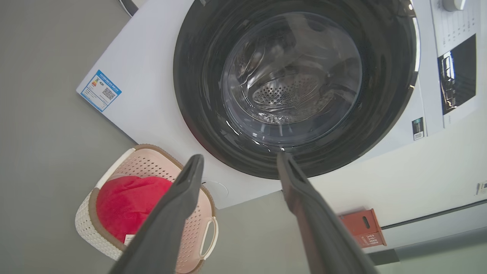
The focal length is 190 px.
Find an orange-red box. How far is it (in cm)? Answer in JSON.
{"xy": [361, 228], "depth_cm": 144.2}
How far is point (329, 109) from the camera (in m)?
0.439
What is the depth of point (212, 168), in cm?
59.2
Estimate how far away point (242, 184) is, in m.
0.626
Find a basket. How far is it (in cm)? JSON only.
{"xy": [86, 224], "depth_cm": 31.0}
